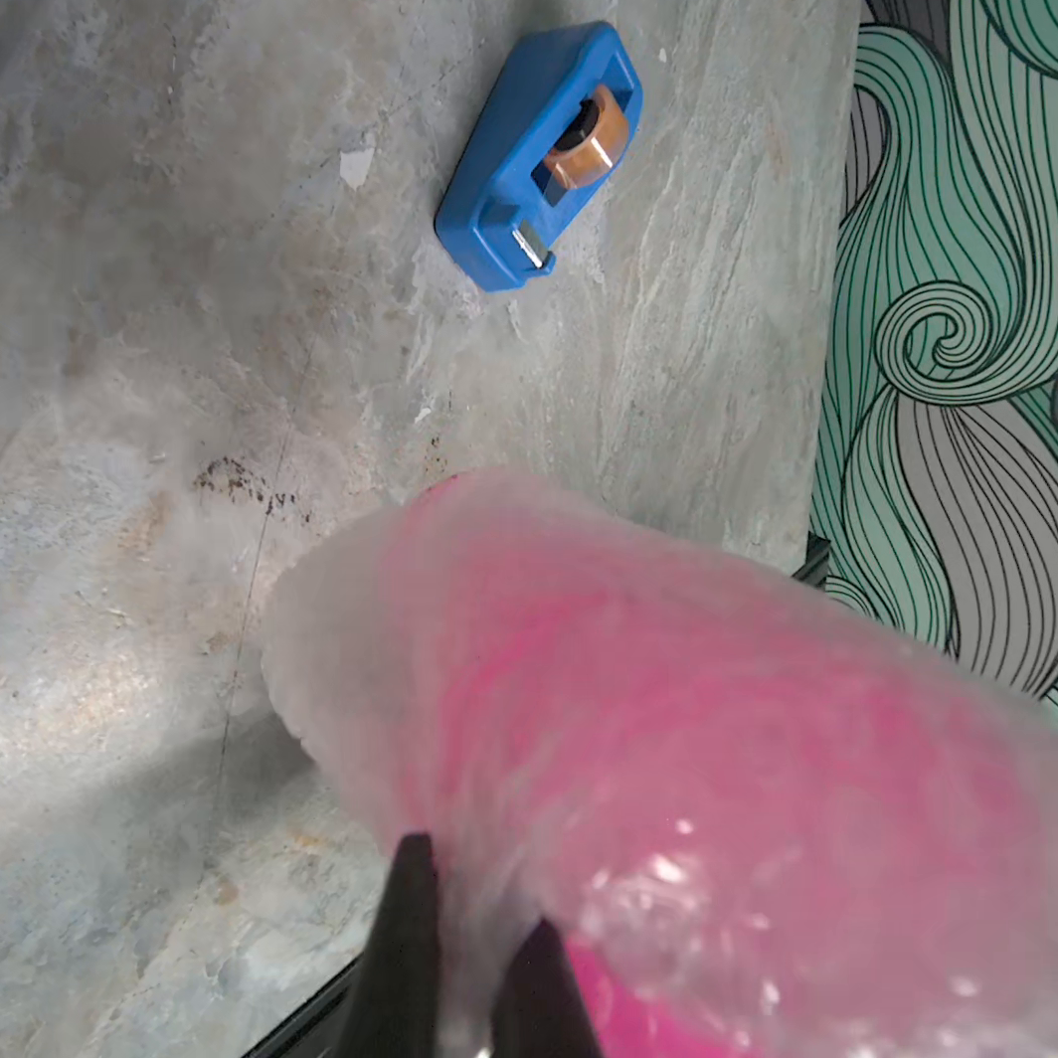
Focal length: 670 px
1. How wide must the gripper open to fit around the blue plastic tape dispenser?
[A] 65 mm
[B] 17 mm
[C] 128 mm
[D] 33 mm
A
